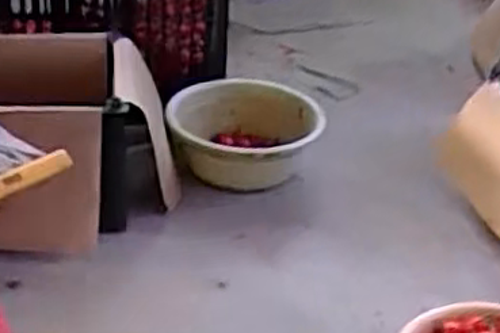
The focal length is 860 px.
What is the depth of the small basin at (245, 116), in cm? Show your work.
Edges: (166, 125), (326, 125)
Real size: about 27.5 cm
Apparent size = 326 - 166 = 160 px
Depth = focal length * real size / apparent size = 860 * 27.5 / 160 = 147.8 cm
